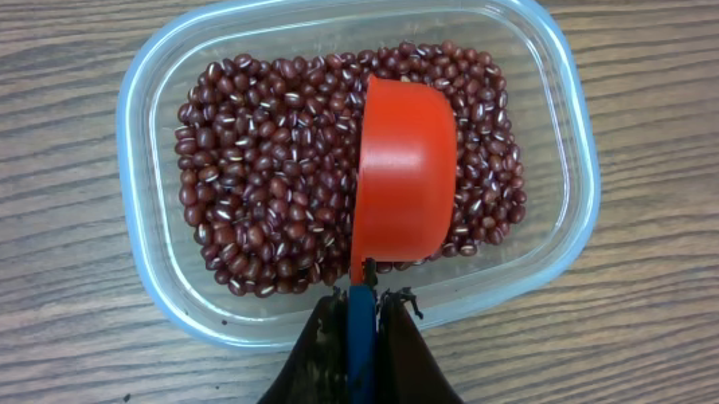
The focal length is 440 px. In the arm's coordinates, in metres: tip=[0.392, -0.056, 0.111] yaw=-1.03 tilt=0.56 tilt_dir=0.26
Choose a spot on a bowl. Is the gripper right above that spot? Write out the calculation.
Bowl: pixel (352, 15)
Where the gripper would land: (340, 270)
Gap right in the image: about 0.000 m
Gap up in the image: about 0.092 m
Image right, in the arm's axes = (cos(yaw), sin(yaw)) = (cos(-1.03), sin(-1.03)) = (0.515, -0.857)
Image up, in the arm's axes = (-sin(yaw), cos(yaw)) = (0.857, 0.515)
Move = gap right * image right + gap up * image up = 0.000 * (0.515, -0.857) + 0.092 * (0.857, 0.515) = (0.079, 0.047) m
Target = tip + move = (0.392, -0.056) + (0.079, 0.047) = (0.471, -0.009) m
Length of the move = sqrt(0.079^2 + 0.047^2) = 0.092 m
Lined up (within 0.02 m)? 0.092 >= 0.02, so no
